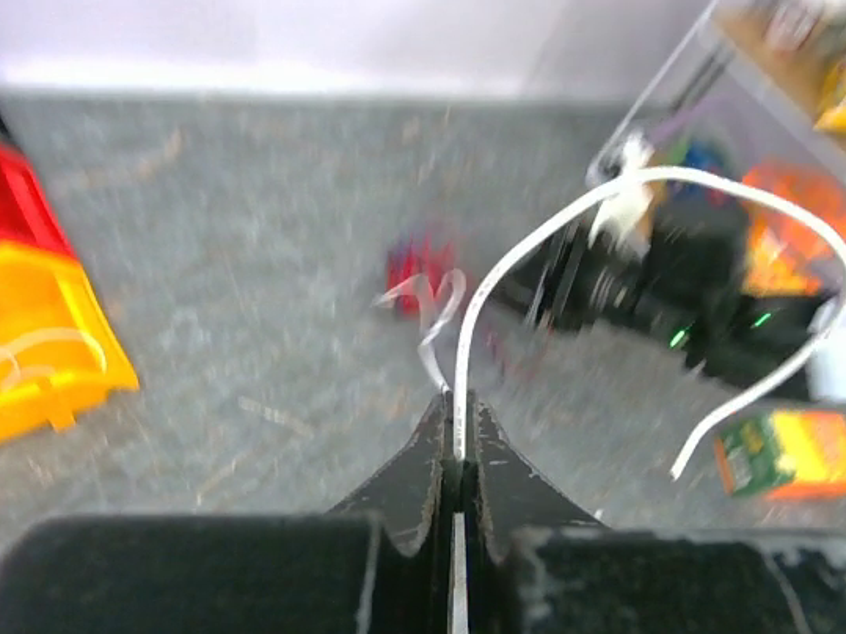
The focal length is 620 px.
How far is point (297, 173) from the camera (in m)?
0.662
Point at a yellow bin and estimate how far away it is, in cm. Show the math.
Position in the image: (43, 358)
Edges: (47, 253), (47, 422)
Span in pixels = 422 − 253 = 169 px
Actual span ≈ 12.9 cm
Depth = focal length × actual span ÷ span in pixels = 620 × 12.9 ÷ 169 = 47.3 cm
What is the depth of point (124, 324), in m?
0.518
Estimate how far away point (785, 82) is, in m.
0.613
